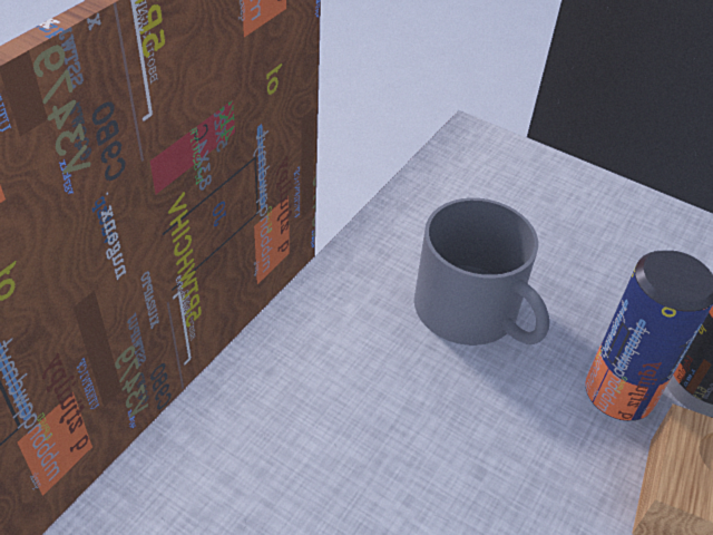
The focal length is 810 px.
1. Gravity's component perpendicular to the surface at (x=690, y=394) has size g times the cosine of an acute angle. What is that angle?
about 89°
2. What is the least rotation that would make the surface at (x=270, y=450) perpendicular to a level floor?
about 90°
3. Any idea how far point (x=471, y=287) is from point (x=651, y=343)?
about 13.0 cm
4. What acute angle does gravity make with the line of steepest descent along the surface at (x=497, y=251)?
about 0°
